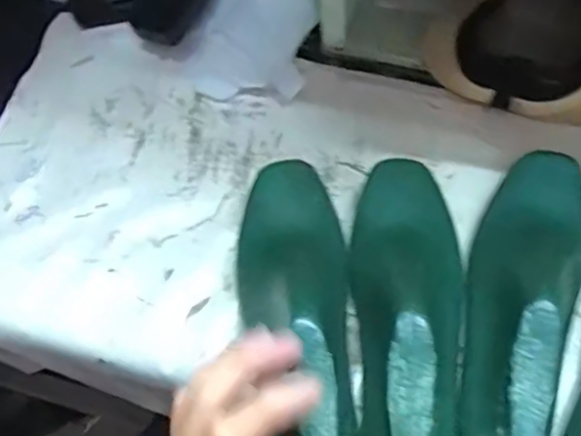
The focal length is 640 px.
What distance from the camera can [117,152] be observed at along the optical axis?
1.721 feet

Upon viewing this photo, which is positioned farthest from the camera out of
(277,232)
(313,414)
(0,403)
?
(0,403)

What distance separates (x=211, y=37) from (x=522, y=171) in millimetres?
285

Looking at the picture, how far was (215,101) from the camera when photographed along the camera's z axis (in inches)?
21.47

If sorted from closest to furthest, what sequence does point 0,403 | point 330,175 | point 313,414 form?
1. point 313,414
2. point 330,175
3. point 0,403

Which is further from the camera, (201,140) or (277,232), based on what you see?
(201,140)

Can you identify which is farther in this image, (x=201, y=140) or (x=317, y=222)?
(x=201, y=140)

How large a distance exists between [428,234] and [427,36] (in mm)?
212

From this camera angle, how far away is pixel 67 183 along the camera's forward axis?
0.52 metres

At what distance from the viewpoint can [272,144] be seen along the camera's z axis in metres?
0.53

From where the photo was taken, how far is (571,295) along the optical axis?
41.8 centimetres

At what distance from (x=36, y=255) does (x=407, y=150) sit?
0.974ft

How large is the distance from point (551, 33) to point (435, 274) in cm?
23.1

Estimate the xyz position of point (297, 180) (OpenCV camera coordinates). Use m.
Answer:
(0.005, -0.026, 0.457)

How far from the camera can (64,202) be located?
19.97 inches

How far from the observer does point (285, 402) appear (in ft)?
0.93

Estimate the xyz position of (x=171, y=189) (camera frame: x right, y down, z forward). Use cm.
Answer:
(-9.3, -2.2, 50.6)

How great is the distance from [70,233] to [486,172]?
0.32m

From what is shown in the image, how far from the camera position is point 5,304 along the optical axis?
0.47 metres

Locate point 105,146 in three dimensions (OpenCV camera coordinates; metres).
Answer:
(-0.150, -0.058, 0.529)

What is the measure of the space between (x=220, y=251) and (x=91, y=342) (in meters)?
0.11

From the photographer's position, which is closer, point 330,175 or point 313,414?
point 313,414

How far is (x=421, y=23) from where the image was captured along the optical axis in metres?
0.56
